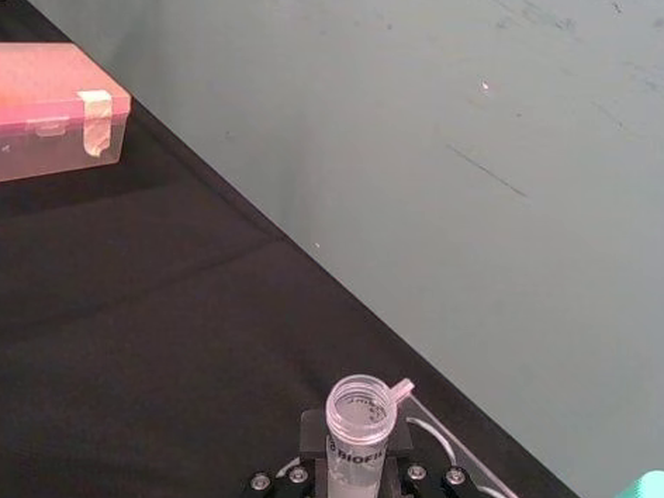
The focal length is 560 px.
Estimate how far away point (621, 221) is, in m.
0.588
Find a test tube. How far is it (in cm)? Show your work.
Location: (360, 408)
Endpoints: (328, 457), (383, 457)
Size in the image = 383 − 328 = 55 px
True size ≈ 1.4 cm
Depth = focal length × true size ÷ size in the image = 560 × 1.4 ÷ 55 = 14.3 cm
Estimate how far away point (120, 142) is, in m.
0.396
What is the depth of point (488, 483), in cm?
29.1
